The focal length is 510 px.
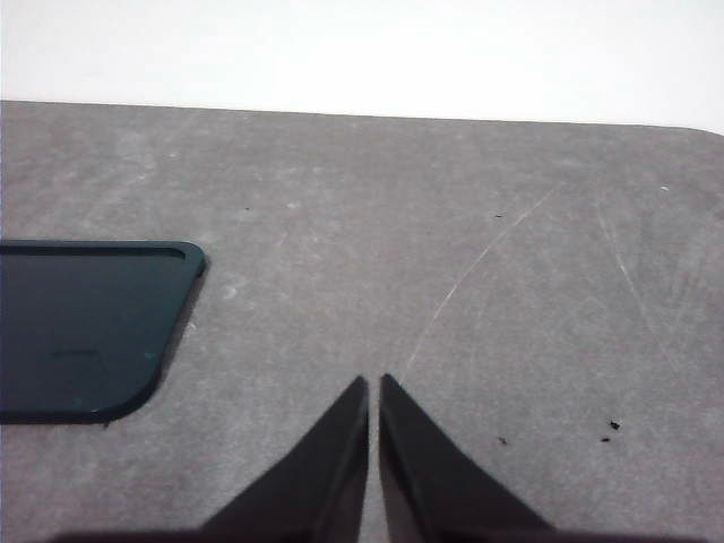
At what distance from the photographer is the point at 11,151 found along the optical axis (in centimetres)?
52.6

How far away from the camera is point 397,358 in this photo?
29.9cm

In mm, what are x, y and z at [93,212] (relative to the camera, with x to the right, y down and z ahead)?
(-231, -48, 426)

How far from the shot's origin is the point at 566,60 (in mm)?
641

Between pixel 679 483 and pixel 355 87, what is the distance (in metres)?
0.559

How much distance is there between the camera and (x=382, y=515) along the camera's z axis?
0.218 meters

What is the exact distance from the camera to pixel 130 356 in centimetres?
28.4

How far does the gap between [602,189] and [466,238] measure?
19.0 cm

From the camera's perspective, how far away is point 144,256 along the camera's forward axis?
370 millimetres

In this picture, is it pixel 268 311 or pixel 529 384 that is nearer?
pixel 529 384

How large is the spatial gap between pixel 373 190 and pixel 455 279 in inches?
6.23

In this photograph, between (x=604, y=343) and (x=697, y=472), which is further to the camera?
(x=604, y=343)

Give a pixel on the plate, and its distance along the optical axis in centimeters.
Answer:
(85, 328), 30.1 centimeters

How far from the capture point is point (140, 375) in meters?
0.271

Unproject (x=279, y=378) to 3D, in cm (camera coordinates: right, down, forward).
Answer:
(-5.0, 6.0, 28.1)

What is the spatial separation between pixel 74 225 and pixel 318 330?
23.4 cm

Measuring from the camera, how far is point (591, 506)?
8.91 inches

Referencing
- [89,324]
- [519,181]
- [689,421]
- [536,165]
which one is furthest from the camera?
[536,165]
